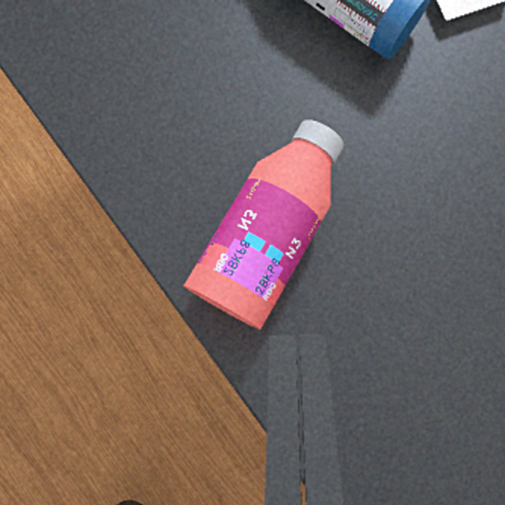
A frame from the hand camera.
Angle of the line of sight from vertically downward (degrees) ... 11°
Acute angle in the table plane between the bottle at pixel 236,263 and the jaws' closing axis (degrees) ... 59°
